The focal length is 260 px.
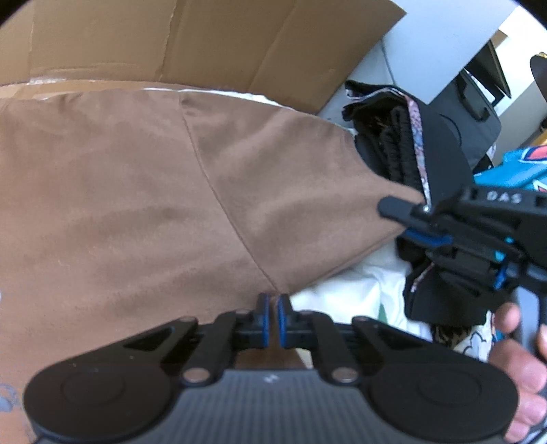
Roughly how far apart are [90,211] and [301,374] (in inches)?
5.78

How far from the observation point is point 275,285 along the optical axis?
0.530 feet

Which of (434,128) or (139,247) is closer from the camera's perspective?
(139,247)

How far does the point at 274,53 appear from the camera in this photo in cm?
25.0

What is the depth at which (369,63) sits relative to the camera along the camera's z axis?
0.905 ft

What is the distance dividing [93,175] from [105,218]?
0.115 ft

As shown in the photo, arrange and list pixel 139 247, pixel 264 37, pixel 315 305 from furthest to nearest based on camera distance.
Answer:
pixel 264 37, pixel 315 305, pixel 139 247

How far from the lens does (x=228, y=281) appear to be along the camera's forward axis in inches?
5.97

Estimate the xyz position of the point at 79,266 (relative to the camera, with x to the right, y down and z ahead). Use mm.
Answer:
(-113, 17, 116)

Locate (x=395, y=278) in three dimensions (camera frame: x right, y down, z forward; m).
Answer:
(0.109, 0.037, 0.210)

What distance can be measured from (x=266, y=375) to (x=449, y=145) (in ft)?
0.833

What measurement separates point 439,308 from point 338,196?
14.2cm

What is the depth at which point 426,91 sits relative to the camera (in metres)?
0.332

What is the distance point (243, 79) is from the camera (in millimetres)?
283

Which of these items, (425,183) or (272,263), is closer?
(272,263)

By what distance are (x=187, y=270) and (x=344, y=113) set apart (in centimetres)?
27.2

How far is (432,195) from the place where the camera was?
0.644 feet

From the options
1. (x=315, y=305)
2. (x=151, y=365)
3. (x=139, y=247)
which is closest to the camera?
(x=151, y=365)

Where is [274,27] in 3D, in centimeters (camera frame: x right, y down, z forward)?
(0.1, -23.6, 21.5)

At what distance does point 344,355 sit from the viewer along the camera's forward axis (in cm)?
7.0

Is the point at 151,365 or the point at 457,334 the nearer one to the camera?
the point at 151,365

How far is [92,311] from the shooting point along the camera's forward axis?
0.109m

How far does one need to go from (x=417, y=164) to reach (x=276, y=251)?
0.162m
